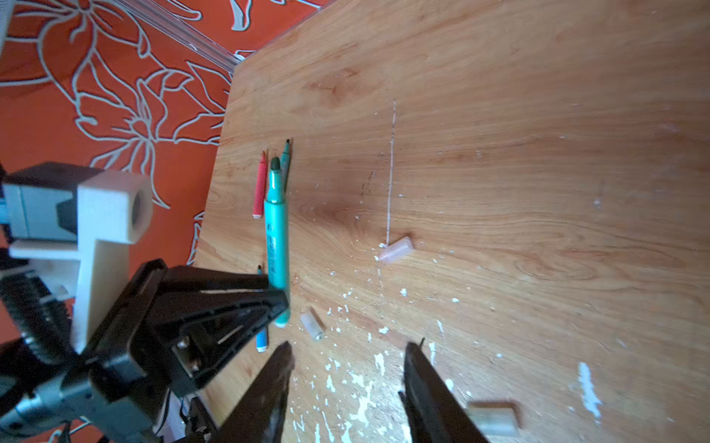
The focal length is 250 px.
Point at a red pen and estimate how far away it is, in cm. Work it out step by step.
Location: (260, 182)
Endpoints: (257, 218), (264, 152)
Apparent size = √((264 − 257)² + (218 − 152)²) = 66 px
Physical size ≈ 12.3 cm
Distance from the camera = focal length × physical size ÷ apparent size = 250 × 12.3 ÷ 66 = 46.6 cm
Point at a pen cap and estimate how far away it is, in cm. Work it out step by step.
Location: (400, 248)
Endpoints: (378, 260), (411, 242)
Apparent size = √((411 − 378)² + (260 − 242)²) = 38 px
Physical size ≈ 4.0 cm
Distance from the camera = focal length × physical size ÷ apparent size = 250 × 4.0 ÷ 38 = 26.3 cm
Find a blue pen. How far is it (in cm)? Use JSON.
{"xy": [262, 345], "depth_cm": 37.7}
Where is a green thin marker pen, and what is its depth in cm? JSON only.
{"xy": [274, 203], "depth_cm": 16.4}
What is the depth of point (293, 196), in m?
0.405
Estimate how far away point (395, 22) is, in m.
0.321
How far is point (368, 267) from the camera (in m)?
0.287
